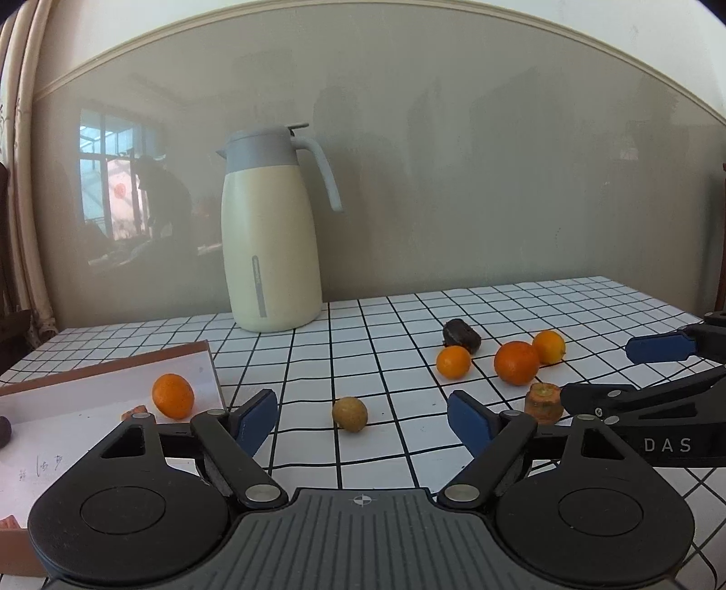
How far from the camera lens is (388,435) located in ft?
0.78

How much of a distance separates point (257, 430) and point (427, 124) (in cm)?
54.7

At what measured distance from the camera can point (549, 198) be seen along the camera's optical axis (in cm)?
55.7

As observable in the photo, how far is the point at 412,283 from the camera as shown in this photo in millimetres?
583

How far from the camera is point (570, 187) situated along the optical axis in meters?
0.55

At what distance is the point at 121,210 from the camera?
48.8 cm

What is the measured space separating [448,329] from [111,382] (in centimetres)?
35.1

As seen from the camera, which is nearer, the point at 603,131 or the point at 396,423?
the point at 396,423

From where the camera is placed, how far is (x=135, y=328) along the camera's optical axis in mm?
487

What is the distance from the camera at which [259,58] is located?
0.44 m

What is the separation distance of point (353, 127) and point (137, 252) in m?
0.44

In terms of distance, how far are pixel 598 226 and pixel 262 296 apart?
67.2 cm

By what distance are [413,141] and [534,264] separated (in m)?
0.32

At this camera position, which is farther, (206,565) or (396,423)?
(396,423)

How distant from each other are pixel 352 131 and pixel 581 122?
477 mm

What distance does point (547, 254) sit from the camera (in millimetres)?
591

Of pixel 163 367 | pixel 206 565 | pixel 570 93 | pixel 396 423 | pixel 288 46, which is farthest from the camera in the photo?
pixel 570 93

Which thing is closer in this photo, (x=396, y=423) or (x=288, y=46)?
(x=396, y=423)

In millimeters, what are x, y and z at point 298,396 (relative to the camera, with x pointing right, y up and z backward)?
(-58, -74, -297)

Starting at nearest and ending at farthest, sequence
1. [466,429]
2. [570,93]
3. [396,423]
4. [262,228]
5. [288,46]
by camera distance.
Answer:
1. [466,429]
2. [396,423]
3. [262,228]
4. [288,46]
5. [570,93]

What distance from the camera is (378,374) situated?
1.072 feet

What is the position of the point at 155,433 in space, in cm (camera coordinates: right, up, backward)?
(-5.8, -3.3, -7.7)

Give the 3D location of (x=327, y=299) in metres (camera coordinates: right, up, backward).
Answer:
(-0.061, 0.025, -0.576)
